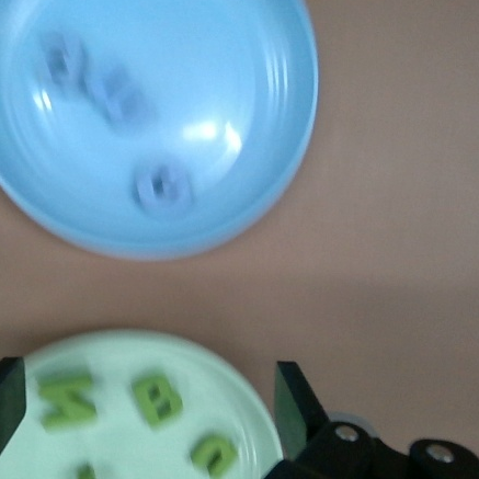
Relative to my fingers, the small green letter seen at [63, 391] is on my left.
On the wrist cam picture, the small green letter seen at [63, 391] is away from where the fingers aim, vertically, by 4.0 cm down.
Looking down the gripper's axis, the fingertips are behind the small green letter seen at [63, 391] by 6.9 cm.
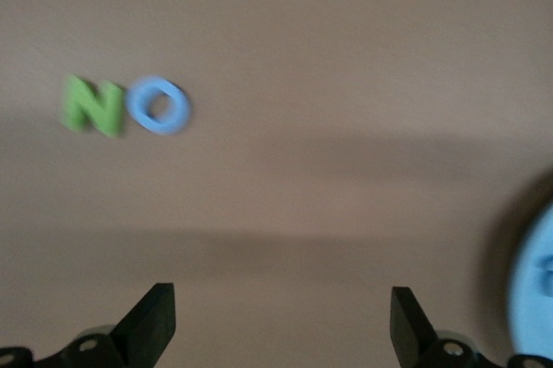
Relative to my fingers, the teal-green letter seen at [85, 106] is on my left.
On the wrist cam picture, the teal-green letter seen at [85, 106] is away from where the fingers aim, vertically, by 9.3 cm up.
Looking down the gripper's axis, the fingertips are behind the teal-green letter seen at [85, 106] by 6.9 cm.
